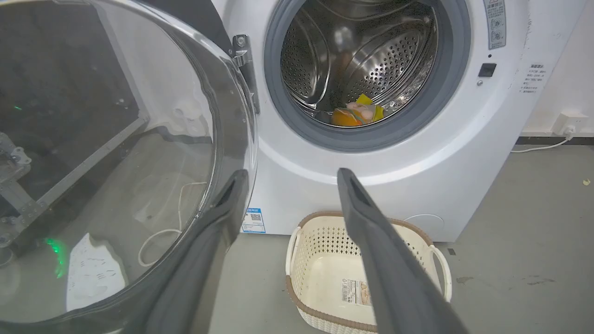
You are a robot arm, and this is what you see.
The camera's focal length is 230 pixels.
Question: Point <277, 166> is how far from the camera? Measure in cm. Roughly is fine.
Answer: Looks like 51 cm.

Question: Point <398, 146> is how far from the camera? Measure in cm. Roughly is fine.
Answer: Looks like 47 cm.

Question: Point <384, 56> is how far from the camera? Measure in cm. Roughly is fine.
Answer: Looks like 71 cm.

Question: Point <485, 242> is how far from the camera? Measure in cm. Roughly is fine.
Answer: Looks like 63 cm.

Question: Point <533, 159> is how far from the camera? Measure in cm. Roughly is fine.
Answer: Looks like 90 cm.

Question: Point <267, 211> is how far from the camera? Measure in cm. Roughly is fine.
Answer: Looks like 61 cm.

